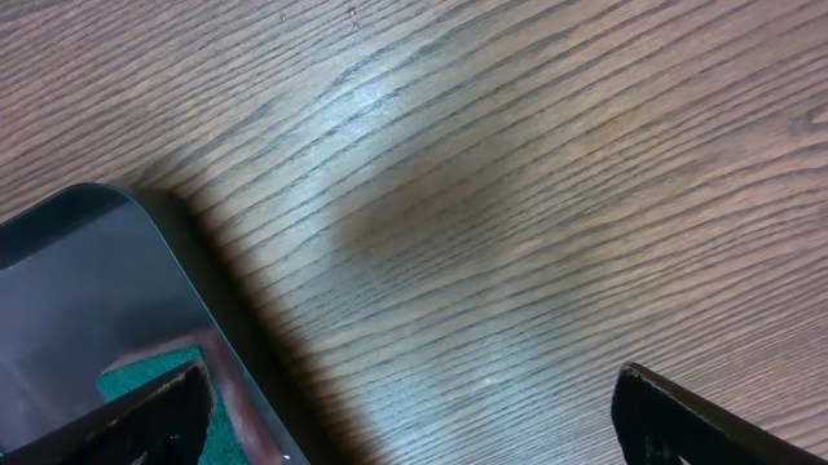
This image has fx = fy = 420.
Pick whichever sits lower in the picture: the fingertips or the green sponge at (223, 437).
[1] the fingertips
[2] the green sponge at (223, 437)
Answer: [2]
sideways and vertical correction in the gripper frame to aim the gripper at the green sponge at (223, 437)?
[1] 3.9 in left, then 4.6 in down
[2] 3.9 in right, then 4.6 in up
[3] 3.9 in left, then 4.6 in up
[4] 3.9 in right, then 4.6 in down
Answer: [1]
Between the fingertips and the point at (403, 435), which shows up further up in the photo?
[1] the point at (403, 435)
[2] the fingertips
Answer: [2]
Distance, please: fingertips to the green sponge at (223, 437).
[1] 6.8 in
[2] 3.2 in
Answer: [1]
